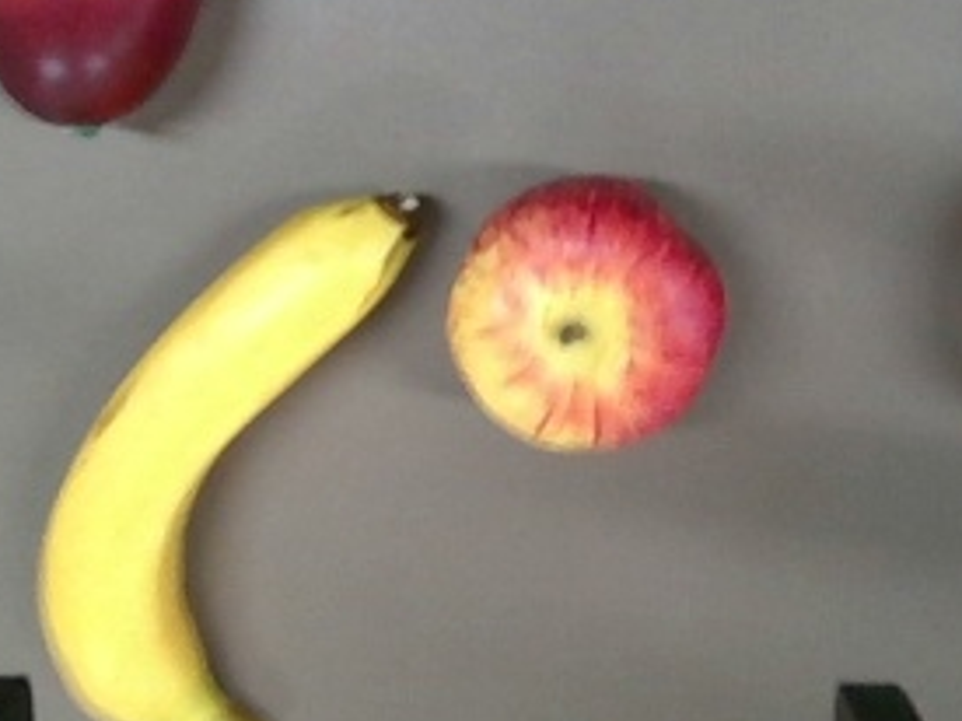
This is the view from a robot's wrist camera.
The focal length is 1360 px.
<question>If the image were flipped only top to bottom, which side of the banana would the apple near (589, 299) be on, right or left?</question>
<answer>right</answer>
<question>To crop this photo so the banana stays in but the apple is cut off, which side should I trim from, left or right?</question>
<answer>right</answer>
<question>Turn the image upside down: which of the banana or the apple would now appear lower?</question>
<answer>the apple</answer>
